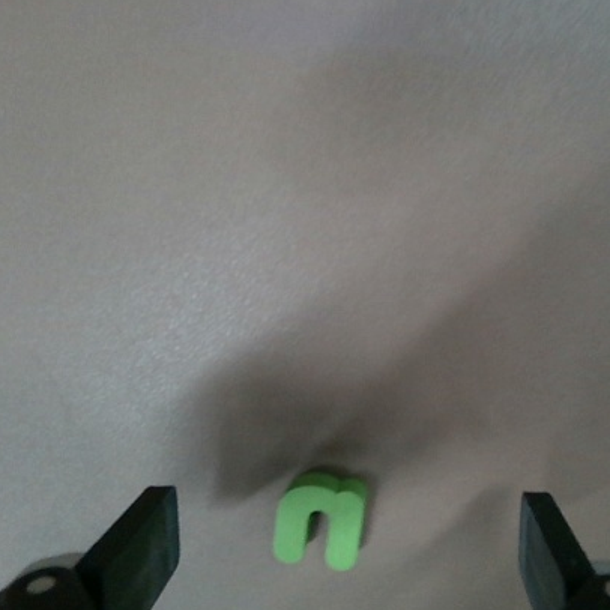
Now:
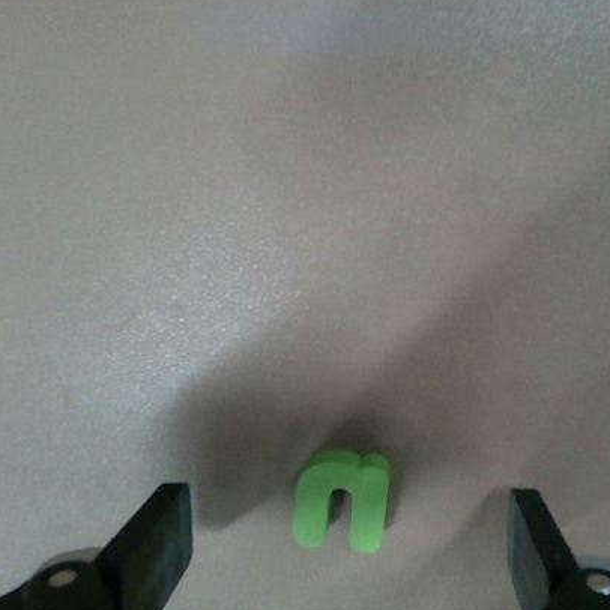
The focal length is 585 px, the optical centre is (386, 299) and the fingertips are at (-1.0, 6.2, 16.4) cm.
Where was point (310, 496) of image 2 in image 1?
[289, 516]
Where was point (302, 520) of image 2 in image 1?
[282, 538]
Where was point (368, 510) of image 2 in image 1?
[344, 531]
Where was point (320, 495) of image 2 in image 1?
[299, 516]
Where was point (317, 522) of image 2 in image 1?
[296, 540]
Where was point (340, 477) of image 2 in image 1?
[318, 500]
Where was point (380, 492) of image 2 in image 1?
[356, 515]
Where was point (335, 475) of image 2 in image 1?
[314, 498]
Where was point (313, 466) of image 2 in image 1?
[294, 488]
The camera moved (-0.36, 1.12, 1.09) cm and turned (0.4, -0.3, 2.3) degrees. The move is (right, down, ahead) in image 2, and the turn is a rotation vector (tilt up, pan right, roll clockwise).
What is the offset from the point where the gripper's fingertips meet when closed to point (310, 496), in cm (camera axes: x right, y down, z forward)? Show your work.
Same point in image 1: (289, 516)
Lens distortion: small
Corrected for the turn = (289, 516) rotated by (-0.4, 0.3, -2.3) degrees = (301, 524)
Shift in y = 524 - 496 = 28 px
Pixels from centre = 524 - 299 = 225 px
Depth = (focal length * move down - pixels from centre * move ahead) / shift = (585 * 1.12 - 225 * 1.09) / 28 = (655.2 - 245.25) / 28 = 409.95 / 28 = 14.6 cm
Right of the camera = (x - centre x) * depth / focal length = (310 - 386) * 14.6 / 585 = -1.9 cm
Down from the camera = (y - centre y) * depth / focal length = (496 - 299) * 14.6 / 585 = 4.9 cm
From the fingertips = (right, down, depth) - fingertips = (-1.9, 4.9, 14.6) - (-1.0, 6.2, 16.4) = (-0.9, -1.3, -1.8) cm
Between the fingers? maybe
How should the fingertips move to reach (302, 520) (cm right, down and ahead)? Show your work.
Same point in image 1: (282, 538)
Lens distortion: small
Corrected for the turn = (282, 538) rotated by (-0.4, 0.3, -2.3) degrees = (295, 547)
Shift in y = 547 - 520 = 27 px
Pixels from centre = 547 - 299 = 248 px
Depth = (focal length * move down - pixels from centre * move ahead) / shift = (585 * 1.12 - 248 * 1.09) / 27 = (655.2 - 270.32) / 27 = 384.88 / 27 = 14.3 cm
Right of the camera = (x - centre x) * depth / focal length = (302 - 386) * 14.3 / 585 = -2.1 cm
Down from the camera = (y - centre y) * depth / focal length = (520 - 299) * 14.3 / 585 = 5.4 cm
From the fingertips = (right, down, depth) - fingertips = (-2.1, 5.4, 14.3) - (-1.0, 6.2, 16.4) = (-1.1, -0.8, -2.1) cm
Between the fingers? yes
